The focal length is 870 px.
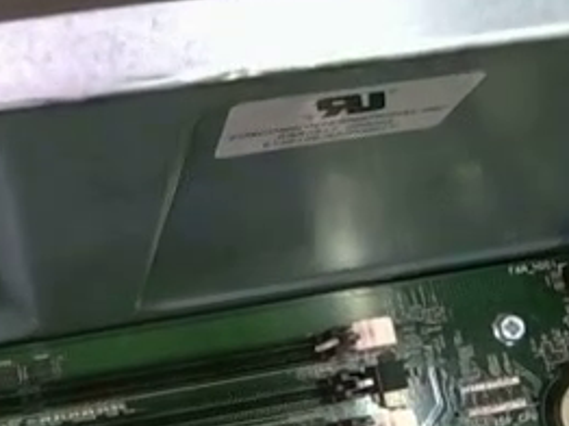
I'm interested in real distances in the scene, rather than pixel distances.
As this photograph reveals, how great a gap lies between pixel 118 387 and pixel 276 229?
0.070 metres

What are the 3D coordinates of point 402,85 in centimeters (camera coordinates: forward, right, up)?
(10.2, 1.3, 1.4)

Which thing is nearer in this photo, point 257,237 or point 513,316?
point 257,237

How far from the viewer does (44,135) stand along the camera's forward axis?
0.304 feet

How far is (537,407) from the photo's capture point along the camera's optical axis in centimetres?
21.9

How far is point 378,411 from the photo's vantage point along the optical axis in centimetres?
19.6

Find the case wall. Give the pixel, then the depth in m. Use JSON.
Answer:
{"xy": [100, 94], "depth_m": 0.058}

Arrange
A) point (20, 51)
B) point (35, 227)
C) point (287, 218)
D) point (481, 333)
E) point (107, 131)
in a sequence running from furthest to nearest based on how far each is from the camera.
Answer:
point (481, 333), point (287, 218), point (35, 227), point (107, 131), point (20, 51)

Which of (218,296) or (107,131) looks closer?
(107,131)

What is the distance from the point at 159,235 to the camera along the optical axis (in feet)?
0.447

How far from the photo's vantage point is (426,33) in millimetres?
65

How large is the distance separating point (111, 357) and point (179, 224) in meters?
0.075

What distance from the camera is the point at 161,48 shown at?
0.060 m

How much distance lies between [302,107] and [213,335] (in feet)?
0.372

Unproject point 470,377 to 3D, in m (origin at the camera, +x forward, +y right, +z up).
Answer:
(0.218, 0.044, -0.040)

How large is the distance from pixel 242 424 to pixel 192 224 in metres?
0.079

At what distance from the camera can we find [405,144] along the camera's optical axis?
0.123 meters

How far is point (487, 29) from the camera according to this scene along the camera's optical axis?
67mm
